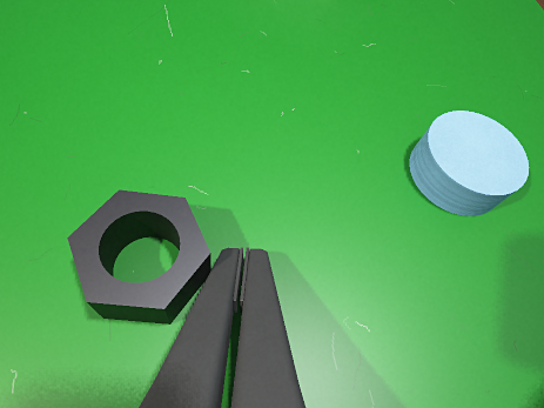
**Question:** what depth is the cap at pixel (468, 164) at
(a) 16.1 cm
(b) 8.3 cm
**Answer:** a

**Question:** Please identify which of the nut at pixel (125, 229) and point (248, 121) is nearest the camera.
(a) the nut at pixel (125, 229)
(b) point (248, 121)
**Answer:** a

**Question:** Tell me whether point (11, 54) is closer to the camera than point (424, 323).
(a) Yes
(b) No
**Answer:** b

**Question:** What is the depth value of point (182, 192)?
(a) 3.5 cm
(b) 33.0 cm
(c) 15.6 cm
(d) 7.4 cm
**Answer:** c

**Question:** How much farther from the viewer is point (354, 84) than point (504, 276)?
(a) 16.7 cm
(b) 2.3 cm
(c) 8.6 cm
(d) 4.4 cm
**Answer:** d

